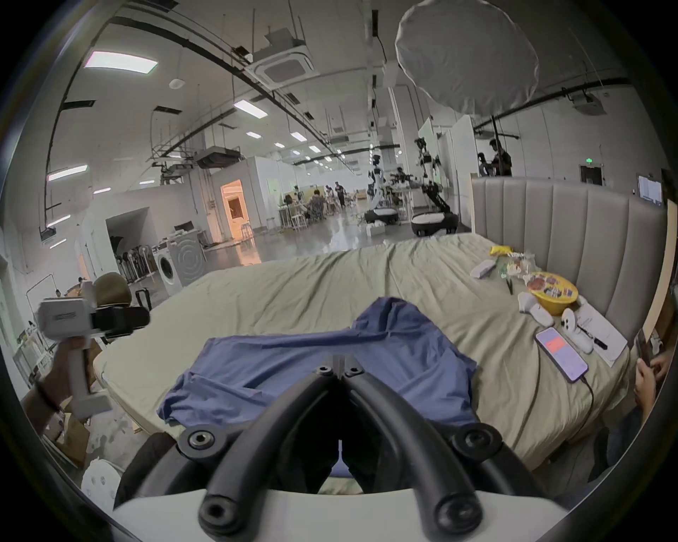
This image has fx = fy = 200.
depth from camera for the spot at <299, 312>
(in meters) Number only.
0.627
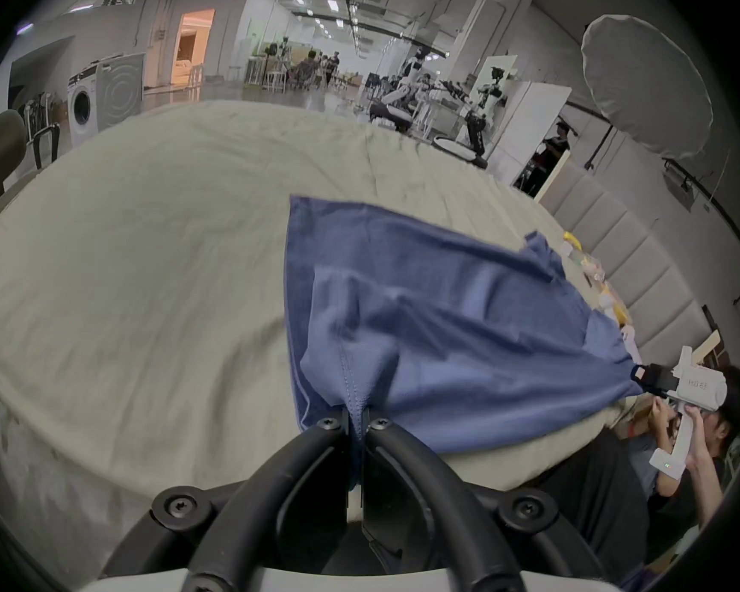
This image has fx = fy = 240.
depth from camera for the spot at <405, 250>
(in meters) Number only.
0.289
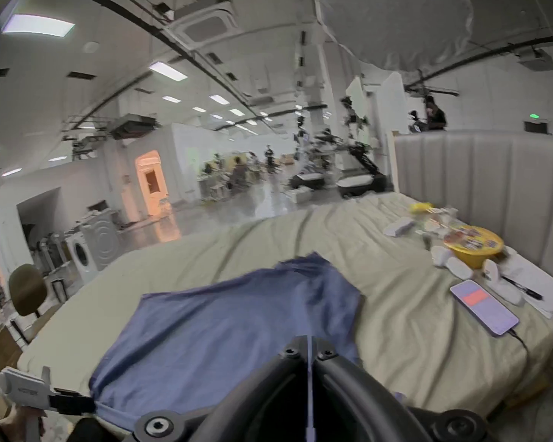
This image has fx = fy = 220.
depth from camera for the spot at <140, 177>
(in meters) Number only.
6.896
